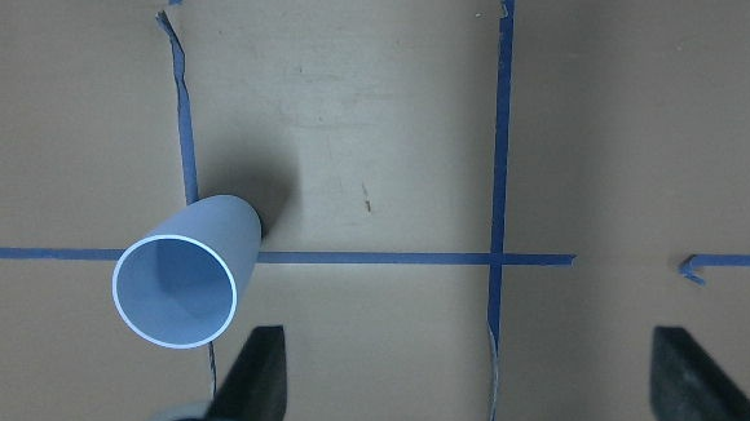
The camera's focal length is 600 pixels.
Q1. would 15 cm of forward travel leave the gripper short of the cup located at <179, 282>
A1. Yes

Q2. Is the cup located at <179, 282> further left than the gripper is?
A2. Yes

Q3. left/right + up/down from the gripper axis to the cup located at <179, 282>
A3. Left by 18.7 cm, down by 8.7 cm

